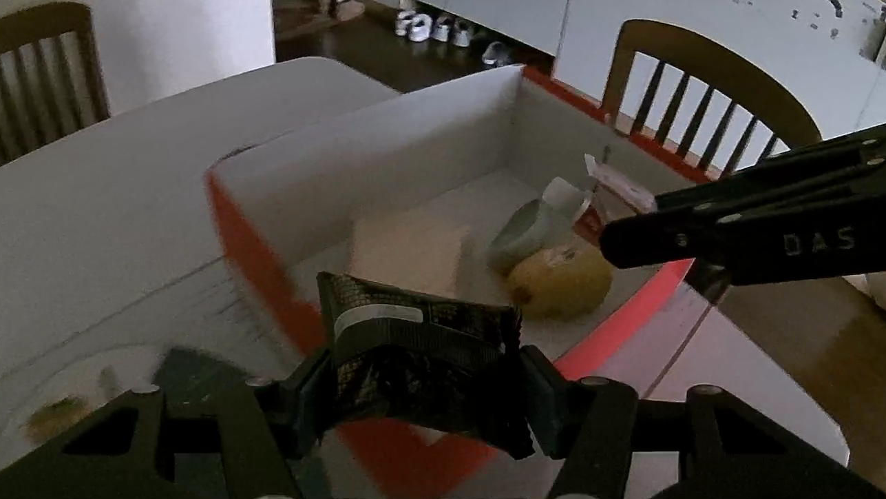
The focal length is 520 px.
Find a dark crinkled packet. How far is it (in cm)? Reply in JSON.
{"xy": [425, 360], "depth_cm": 13.7}
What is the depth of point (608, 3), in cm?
172.4
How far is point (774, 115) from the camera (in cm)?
70.4
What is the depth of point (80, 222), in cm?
38.3
